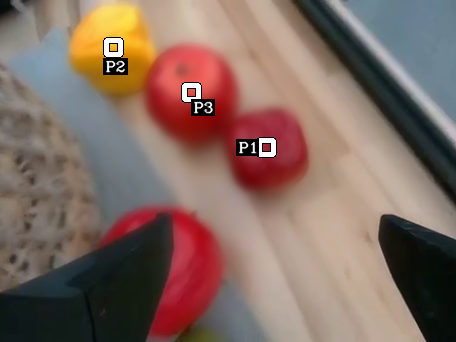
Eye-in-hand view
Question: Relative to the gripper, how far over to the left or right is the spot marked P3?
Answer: Left by 56 mm

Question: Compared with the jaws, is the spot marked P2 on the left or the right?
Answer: Left

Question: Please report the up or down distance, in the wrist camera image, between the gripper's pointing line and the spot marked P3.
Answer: Up by 32 mm

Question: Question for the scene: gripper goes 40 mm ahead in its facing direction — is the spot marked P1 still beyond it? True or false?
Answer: True

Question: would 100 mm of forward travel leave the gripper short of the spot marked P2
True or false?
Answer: True

